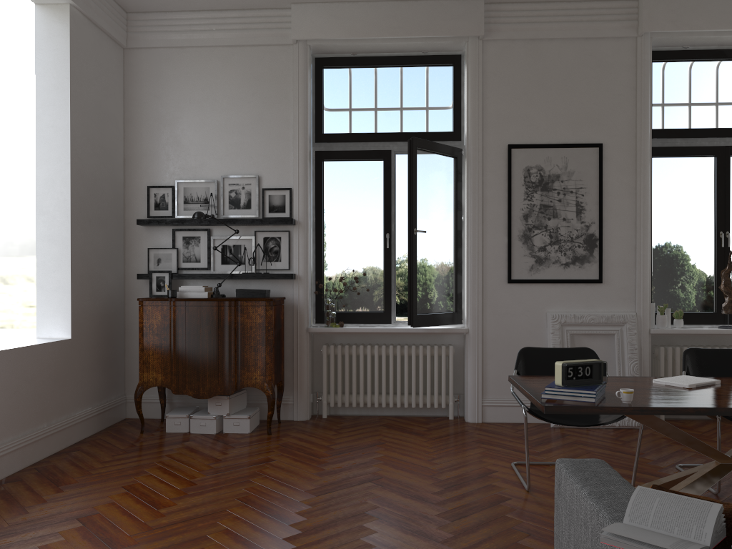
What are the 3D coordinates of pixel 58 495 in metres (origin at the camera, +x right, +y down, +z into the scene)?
(-1.95, 1.31, 4.01)

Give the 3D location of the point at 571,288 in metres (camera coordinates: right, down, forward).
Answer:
(1.96, 0.00, 6.03)

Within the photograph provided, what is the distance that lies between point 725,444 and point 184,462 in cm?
437

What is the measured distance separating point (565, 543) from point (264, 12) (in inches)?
217

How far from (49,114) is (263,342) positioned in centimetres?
260

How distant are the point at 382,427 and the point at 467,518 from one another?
7.64ft

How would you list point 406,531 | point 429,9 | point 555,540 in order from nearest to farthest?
point 555,540 → point 406,531 → point 429,9

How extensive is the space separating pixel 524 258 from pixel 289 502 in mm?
3343

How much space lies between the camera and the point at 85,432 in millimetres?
5473

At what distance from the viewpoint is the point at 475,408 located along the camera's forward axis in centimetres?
606

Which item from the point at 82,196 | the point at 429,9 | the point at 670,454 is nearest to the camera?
the point at 670,454

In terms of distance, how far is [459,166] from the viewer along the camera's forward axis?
248 inches

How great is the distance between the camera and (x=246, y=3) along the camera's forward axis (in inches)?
237

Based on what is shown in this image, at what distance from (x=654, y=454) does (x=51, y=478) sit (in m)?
4.44

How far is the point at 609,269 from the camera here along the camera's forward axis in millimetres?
6008

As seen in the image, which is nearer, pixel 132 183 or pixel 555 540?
pixel 555 540

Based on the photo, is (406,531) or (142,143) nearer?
(406,531)

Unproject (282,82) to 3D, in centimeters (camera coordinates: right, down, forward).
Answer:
(-82, -200, 617)

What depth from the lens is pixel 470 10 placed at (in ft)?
19.4

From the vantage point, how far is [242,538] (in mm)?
3321

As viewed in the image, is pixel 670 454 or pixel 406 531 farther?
pixel 670 454

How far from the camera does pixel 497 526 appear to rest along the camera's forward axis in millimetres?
3486

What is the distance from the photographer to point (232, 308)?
552 centimetres
